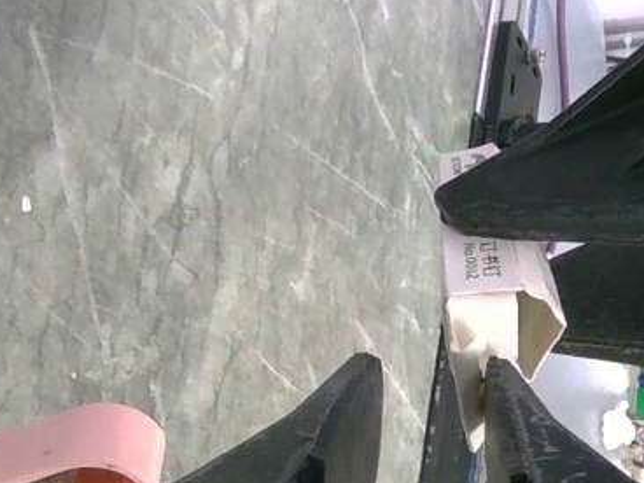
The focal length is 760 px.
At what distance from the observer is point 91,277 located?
9.04 inches

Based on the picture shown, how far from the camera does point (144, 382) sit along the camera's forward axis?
0.800 ft

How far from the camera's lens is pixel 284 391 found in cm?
30.0

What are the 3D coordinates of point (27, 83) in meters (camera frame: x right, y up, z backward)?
(-0.075, 0.041, -0.216)

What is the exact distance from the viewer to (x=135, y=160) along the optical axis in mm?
245

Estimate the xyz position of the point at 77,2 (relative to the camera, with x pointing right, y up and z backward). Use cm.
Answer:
(-6.6, 6.6, -22.9)

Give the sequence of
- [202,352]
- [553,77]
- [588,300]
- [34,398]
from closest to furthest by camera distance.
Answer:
[588,300] → [34,398] → [202,352] → [553,77]

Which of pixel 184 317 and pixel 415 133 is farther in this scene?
pixel 415 133

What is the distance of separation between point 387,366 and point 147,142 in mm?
172

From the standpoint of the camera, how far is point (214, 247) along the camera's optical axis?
0.271 m

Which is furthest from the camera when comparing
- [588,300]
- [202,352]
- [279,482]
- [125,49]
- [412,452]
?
[412,452]

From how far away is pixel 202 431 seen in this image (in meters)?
0.264

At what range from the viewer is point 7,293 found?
0.209 m

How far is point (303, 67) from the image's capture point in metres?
0.318

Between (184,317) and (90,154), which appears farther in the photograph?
(184,317)

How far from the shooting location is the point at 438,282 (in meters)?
0.417

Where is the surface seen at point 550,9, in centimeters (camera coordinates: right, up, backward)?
(18.3, 18.7, -59.5)

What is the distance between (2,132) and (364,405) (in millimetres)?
136

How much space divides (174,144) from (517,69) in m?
0.311

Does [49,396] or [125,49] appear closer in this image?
[49,396]

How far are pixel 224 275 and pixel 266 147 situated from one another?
54 millimetres

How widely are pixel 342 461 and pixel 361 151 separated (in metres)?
0.267

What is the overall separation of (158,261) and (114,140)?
3.9 cm
